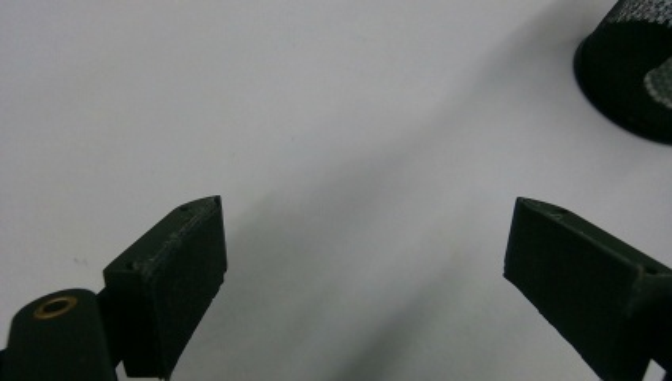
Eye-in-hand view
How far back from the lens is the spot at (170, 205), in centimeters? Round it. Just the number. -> 15
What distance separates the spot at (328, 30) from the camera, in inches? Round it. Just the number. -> 8
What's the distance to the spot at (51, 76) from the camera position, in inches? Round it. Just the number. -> 7
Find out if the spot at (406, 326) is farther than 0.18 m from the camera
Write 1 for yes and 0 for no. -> 0
